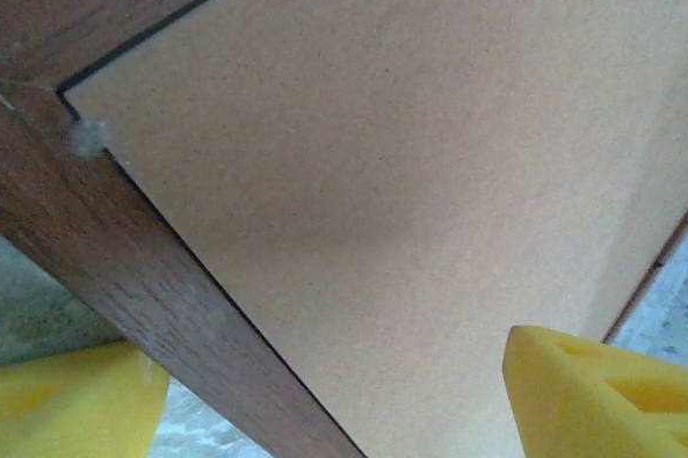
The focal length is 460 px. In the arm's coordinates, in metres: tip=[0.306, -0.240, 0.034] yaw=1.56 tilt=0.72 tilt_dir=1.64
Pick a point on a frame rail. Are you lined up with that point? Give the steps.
Frame rail: pixel (99, 248)
Spot straight below the gripper: (297, 322)
Offset right in the image ≈ -0.036 m
Offset up in the image ≈ 0.034 m
Image right, in the arm's axes = (cos(yaw), sin(yaw)) = (cos(1.56), sin(1.56)) = (0.011, 1.000)
Image up, in the arm's axes = (-sin(yaw), cos(yaw)) = (-1.000, 0.011)
Move = offset right · image right + offset up · image up = -0.036 · (0.011, 1.000) + 0.034 · (-1.000, 0.011) = (-0.034, -0.036) m
New position = tip + move = (0.306, -0.240) + (-0.034, -0.036) = (0.272, -0.276) m
Length of the move = √((-0.034)² + (-0.036)²) = 0.050 m
Lined up (within 0.02 m)? 0.050 ≥ 0.02, so no
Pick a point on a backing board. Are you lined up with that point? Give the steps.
Backing board: pixel (413, 157)
Spot straight below the gripper: (297, 322)
Offset right in the image ≈ 0.034 m
Offset up in the image ≈ 0.032 m
Image right, in the arm's axes = (cos(yaw), sin(yaw)) = (cos(1.56), sin(1.56)) = (0.011, 1.000)
Image up, in the arm's axes = (-sin(yaw), cos(yaw)) = (-1.000, 0.011)
Move = offset right · image right + offset up · image up = 0.034 · (0.011, 1.000) + 0.032 · (-1.000, 0.011) = (-0.032, 0.034) m
New position = tip + move = (0.306, -0.240) + (-0.032, 0.034) = (0.274, -0.206) m
Length of the move = √((-0.032)² + 0.034²) = 0.047 m
Lined up (within 0.02 m)? 0.047 ≥ 0.02, so no
